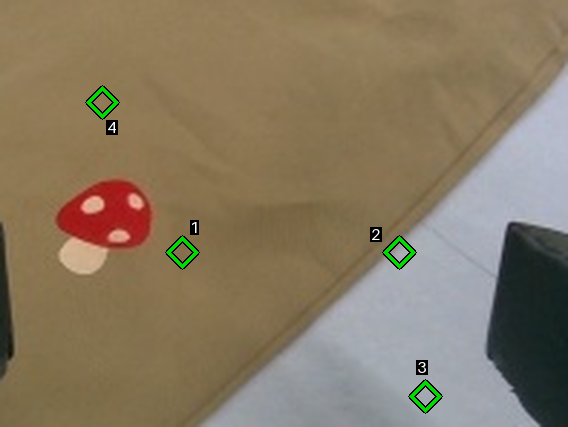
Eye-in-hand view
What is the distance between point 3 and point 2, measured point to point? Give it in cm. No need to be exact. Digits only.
3

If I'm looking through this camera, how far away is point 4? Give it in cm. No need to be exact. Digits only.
17

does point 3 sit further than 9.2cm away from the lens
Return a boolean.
true

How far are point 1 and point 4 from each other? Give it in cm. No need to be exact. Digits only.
5

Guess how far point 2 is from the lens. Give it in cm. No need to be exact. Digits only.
16

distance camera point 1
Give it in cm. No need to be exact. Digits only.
15

